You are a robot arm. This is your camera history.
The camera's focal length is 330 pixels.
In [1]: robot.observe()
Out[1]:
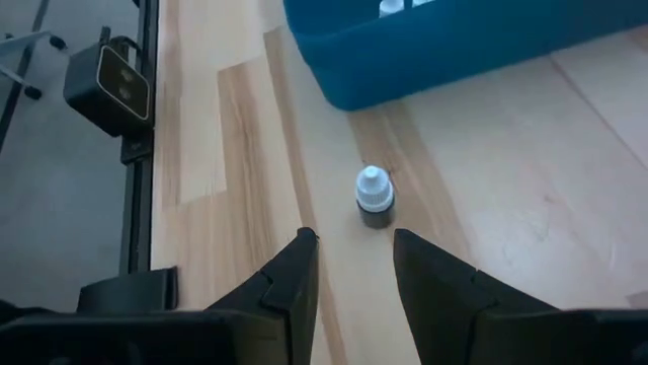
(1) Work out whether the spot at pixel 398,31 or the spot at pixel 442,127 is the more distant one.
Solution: The spot at pixel 442,127.
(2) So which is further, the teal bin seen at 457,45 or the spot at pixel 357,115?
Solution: The spot at pixel 357,115.
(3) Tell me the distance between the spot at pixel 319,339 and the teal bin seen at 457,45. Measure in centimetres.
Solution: Around 17.0 centimetres.
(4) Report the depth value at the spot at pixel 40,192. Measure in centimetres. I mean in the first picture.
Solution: Around 145.3 centimetres.
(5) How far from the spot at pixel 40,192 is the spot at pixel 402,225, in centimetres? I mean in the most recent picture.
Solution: Around 183.1 centimetres.
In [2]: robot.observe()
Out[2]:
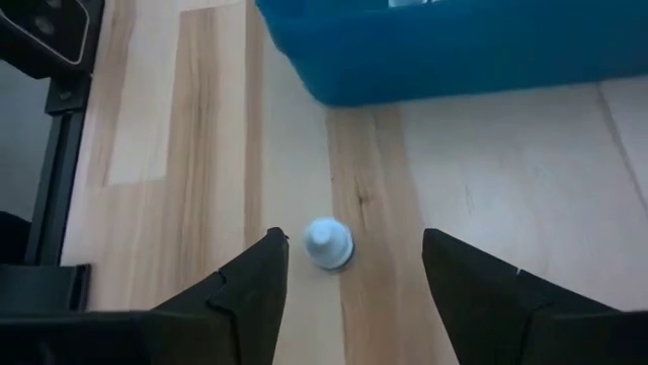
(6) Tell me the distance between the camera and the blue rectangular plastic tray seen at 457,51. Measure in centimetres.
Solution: Around 12.5 centimetres.
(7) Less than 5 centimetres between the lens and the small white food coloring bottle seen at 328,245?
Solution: Nope.
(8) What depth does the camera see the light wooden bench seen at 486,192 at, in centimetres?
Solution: Around 14.8 centimetres.
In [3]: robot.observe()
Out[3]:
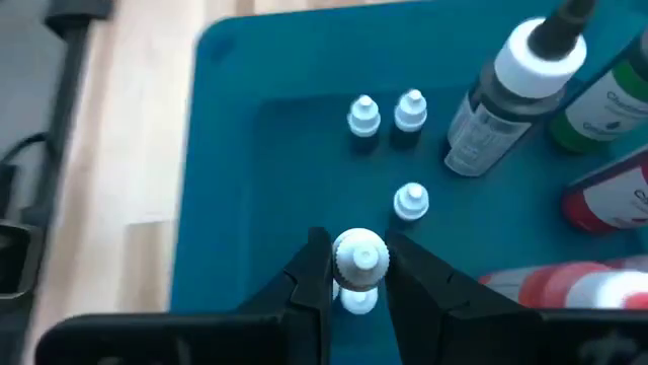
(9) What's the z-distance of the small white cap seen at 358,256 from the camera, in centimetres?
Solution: Around 8.8 centimetres.
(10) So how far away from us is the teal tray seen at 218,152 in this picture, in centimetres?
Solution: Around 17.6 centimetres.
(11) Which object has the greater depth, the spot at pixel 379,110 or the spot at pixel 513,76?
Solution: The spot at pixel 379,110.
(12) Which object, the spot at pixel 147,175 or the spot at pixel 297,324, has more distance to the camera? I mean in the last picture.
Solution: The spot at pixel 147,175.
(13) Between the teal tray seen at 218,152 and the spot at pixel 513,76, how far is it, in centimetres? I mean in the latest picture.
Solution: Around 14.2 centimetres.
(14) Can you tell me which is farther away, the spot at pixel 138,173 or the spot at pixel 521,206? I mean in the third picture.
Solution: The spot at pixel 138,173.
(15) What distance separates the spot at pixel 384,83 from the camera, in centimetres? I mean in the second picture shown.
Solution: Around 14.8 centimetres.
